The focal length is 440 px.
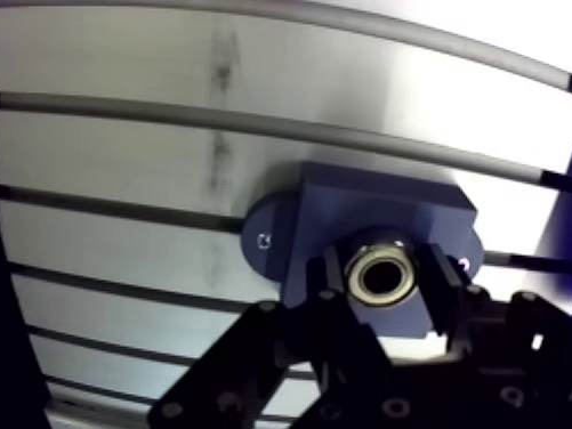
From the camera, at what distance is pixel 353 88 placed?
173 mm

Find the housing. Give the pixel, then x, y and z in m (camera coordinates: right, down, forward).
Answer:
(385,205), at (0.040, -0.003, 0.172)

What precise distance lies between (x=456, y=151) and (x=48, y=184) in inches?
7.74

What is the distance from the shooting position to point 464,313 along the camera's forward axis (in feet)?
0.398

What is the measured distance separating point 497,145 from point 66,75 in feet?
0.642

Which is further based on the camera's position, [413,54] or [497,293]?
[497,293]

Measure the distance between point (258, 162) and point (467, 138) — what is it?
0.306ft

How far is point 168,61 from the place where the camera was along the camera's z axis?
168 mm

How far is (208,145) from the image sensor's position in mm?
185

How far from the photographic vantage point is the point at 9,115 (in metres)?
0.177

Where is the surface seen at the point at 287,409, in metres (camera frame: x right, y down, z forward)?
(0.000, 0.129, 0.272)

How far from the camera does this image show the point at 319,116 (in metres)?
0.179

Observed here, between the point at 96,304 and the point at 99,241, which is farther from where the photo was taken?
the point at 96,304

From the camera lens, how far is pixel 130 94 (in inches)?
6.85

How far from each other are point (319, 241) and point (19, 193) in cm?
16.0

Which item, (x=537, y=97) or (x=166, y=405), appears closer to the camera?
(x=166, y=405)

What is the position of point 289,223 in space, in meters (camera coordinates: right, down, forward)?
(0.001, 0.004, 0.190)

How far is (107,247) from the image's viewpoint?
21.2cm
